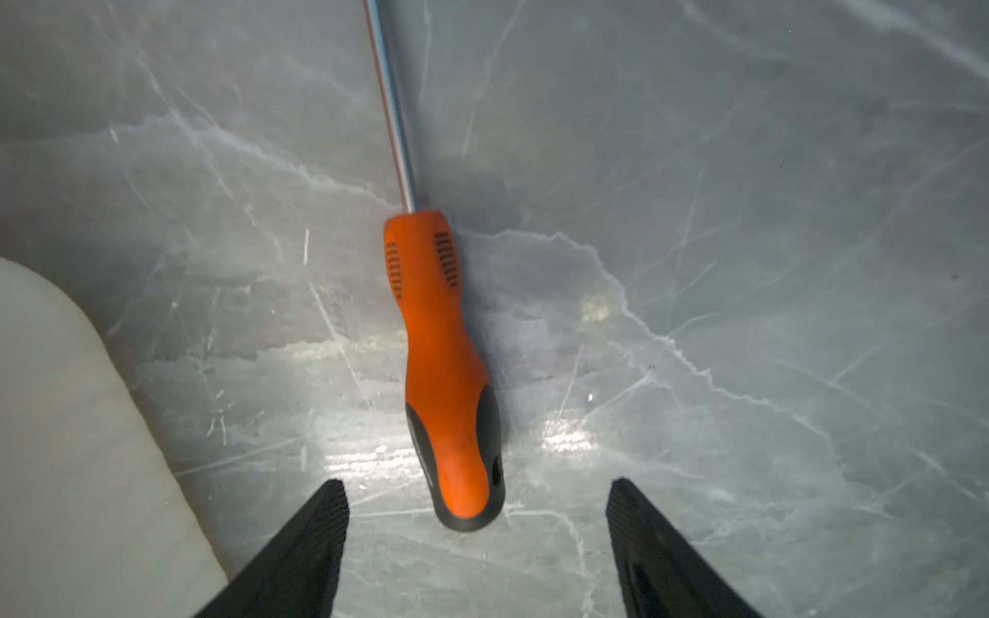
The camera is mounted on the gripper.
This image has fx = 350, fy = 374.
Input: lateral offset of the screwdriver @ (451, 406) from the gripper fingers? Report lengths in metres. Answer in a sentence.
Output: My estimate is 0.012 m to the left.
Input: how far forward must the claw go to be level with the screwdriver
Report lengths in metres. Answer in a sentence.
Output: That'd be 0.021 m.
